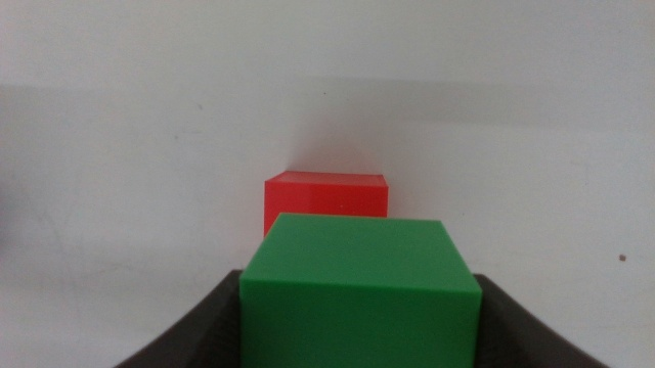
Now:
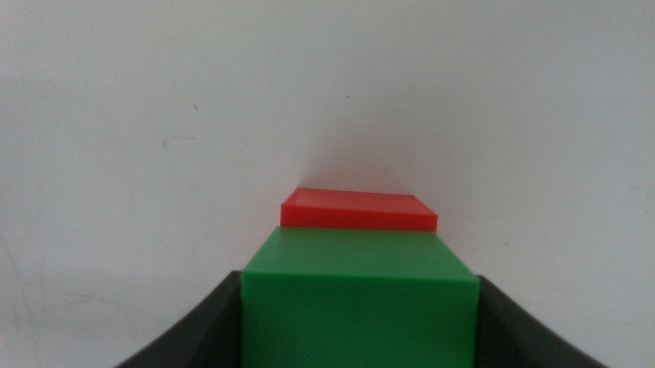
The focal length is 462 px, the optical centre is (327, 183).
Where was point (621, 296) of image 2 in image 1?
[566, 258]
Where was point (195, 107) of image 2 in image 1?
[200, 107]
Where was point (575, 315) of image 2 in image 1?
[525, 274]
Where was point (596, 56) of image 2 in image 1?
[534, 51]
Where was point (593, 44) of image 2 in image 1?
[531, 41]
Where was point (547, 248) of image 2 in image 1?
[498, 217]
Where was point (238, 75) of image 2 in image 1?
[234, 79]
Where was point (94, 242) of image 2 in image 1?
[122, 219]
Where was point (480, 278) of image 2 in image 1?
on the gripper
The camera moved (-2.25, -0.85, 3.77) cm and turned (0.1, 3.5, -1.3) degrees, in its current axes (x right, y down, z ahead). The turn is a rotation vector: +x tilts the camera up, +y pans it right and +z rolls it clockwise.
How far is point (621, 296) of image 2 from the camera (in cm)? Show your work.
In image 1: (566, 258)
Lens distortion: small
Corrected for the turn = (566, 258) rotated by (-0.1, -3.5, 1.3) degrees = (530, 262)
Disparity in x = 530 - 621 = -91 px
Pixels from centre = 530 - 327 = 203 px
Depth = (focal length · move right - pixels from centre · move ahead) / disparity = (462 · (-2.25) - 203 · 3.77) / (-91) = (-1039.5 - 765.31) / (-91) = -1804.81 / (-91) = 19.8 cm
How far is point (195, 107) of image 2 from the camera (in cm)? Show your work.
In image 1: (200, 107)
Lens distortion: small
Corrected for the turn = (200, 107) rotated by (-0.1, -3.5, 1.3) degrees = (171, 103)
Disparity in x = 171 - 195 = -24 px
Pixels from centre = 171 - 327 = -156 px
Depth = (focal length · move right - pixels from centre · move ahead) / disparity = (462 · (-2.25) - (-156) · 3.77) / (-24) = (-1039.5 - (-588.12)) / (-24) = -451.38 / (-24) = 18.8 cm
